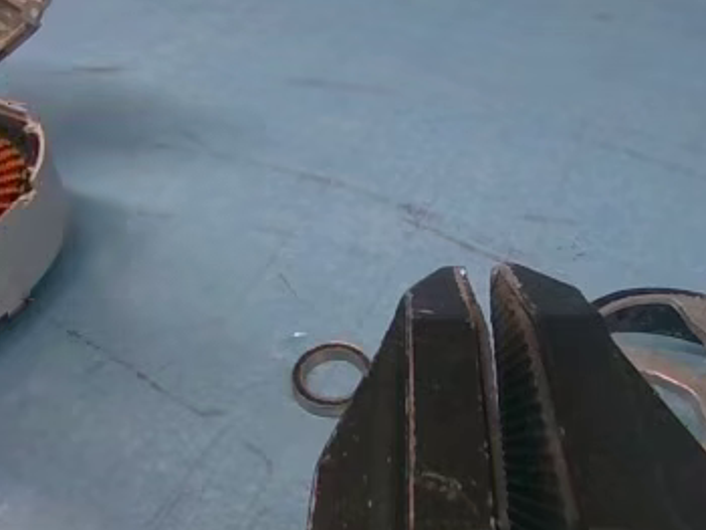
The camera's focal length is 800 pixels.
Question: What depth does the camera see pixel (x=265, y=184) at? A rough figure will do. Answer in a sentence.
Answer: Pixel (x=265, y=184) sits 27 centimeters from the camera.

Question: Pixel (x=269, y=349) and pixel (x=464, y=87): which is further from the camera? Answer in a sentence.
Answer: When pixel (x=269, y=349) and pixel (x=464, y=87) are compared by camera distance, the farther is pixel (x=464, y=87).

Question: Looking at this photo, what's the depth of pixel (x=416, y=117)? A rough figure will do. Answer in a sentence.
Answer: Pixel (x=416, y=117) sits 29 centimeters from the camera.

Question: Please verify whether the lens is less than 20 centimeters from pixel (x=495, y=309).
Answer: Yes

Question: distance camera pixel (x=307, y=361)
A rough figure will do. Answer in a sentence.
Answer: The distance from the camera to pixel (x=307, y=361) is 21 centimeters.

